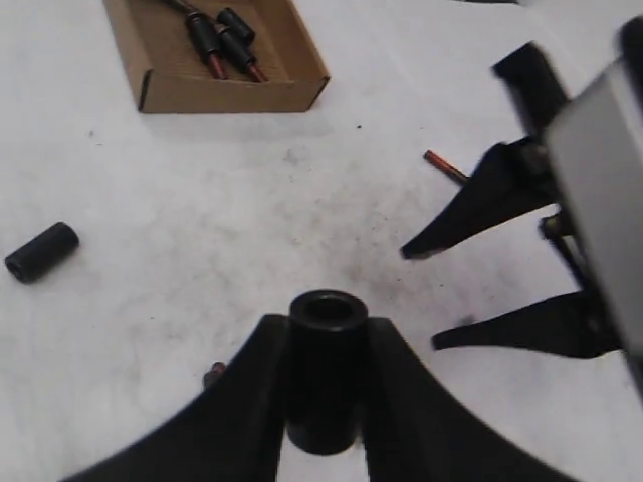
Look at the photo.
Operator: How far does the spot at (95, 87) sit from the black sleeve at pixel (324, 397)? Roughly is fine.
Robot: Roughly 323 millimeters.
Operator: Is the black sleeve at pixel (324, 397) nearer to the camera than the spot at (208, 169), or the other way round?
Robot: The black sleeve at pixel (324, 397).
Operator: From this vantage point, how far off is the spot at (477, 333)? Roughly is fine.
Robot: Roughly 210 millimeters.
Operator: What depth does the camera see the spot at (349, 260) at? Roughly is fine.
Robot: Roughly 368 millimeters.
